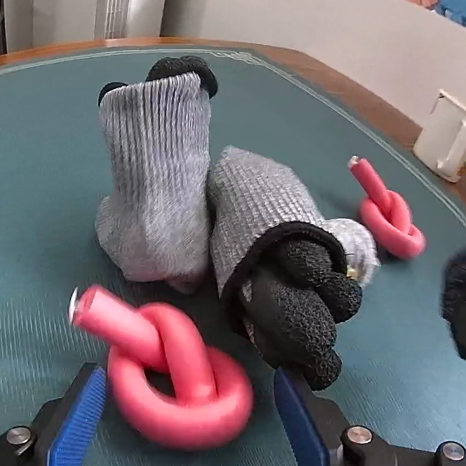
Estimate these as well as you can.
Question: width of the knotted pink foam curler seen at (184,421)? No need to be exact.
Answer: ~41 millimetres

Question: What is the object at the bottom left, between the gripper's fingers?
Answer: It is a thick, bendy pink rod tied in a knot.

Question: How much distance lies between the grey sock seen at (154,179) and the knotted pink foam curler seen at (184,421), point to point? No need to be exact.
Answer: ~90 millimetres

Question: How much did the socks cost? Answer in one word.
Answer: Unknown

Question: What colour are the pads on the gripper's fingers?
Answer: Blue

